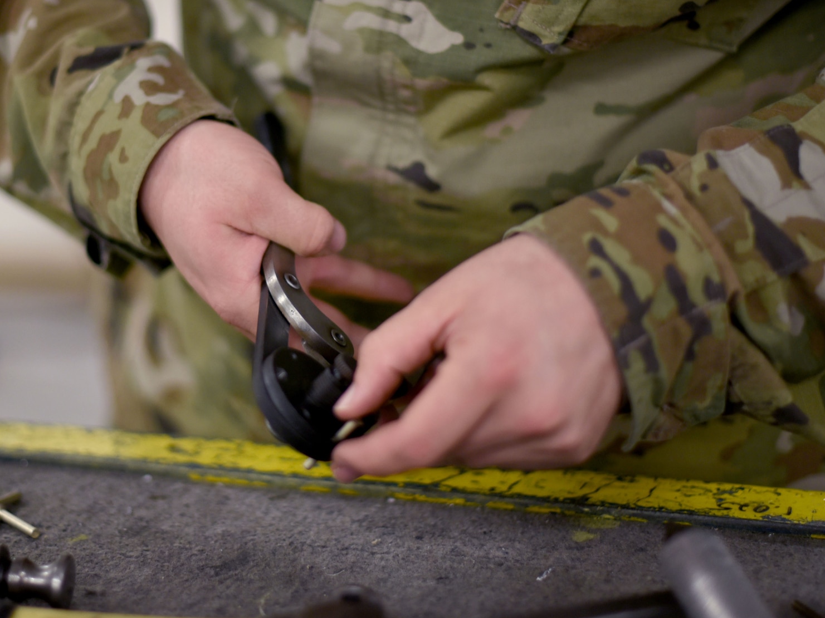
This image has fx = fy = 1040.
the black hand tool located at (286, 367) camera distance: 49 cm
point (472, 66) observed depth: 62 cm
distance camera to point (411, 547): 54 cm
measured depth of point (793, 137): 49 cm
distance the black hand tool located at (286, 367) to point (793, 137): 27 cm
